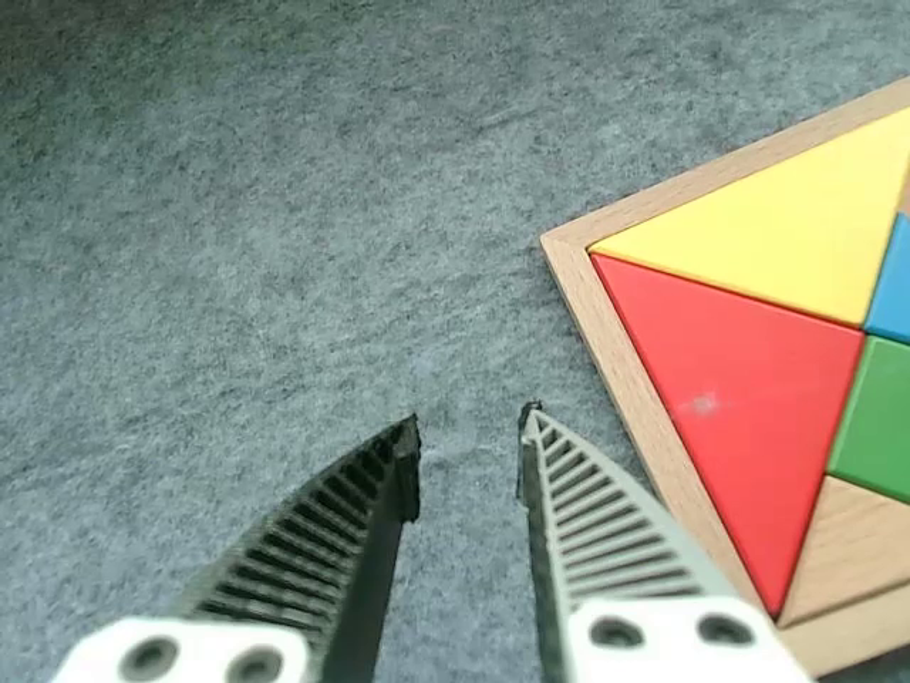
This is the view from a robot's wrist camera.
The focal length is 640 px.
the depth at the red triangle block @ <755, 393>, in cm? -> Close to 15.3 centimeters.
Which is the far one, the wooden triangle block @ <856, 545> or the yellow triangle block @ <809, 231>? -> The yellow triangle block is the more distant one.
